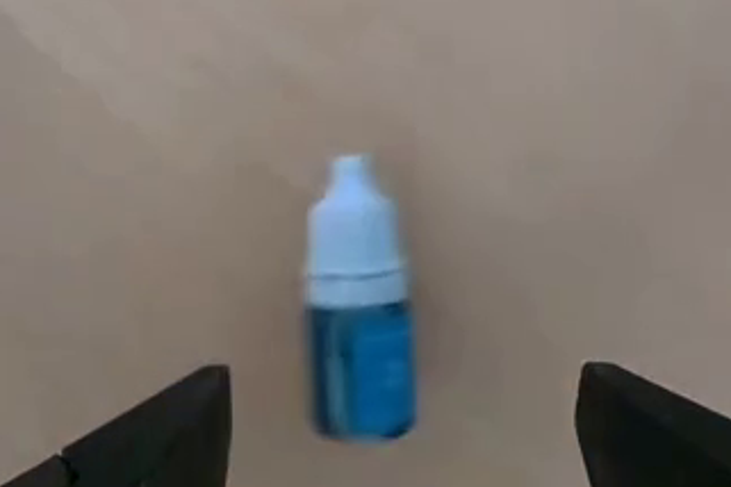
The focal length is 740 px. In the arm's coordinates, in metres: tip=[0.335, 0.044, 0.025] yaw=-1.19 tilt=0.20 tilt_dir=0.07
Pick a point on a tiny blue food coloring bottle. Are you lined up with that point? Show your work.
Tiny blue food coloring bottle: at (358, 340)
Where the gripper would land: (365, 356)
Offset right in the image ≈ -0.002 m
Offset up in the image ≈ 0.003 m
Image right, in the arm's axes = (cos(yaw), sin(yaw)) = (cos(-1.19), sin(-1.19)) = (0.372, -0.928)
Image up, in the arm's axes = (-sin(yaw), cos(yaw)) = (0.928, 0.372)
Move = offset right × image right + offset up × image up = -0.002 × (0.372, -0.928) + 0.003 × (0.928, 0.372) = (0.002, 0.003) m
Target = tip + move = (0.335, 0.044) + (0.002, 0.003) = (0.337, 0.047) m
Length of the move = √(0.002² + 0.003²) = 0.004 m
Lined up (within 0.02 m)? 0.004 < 0.02, so yes
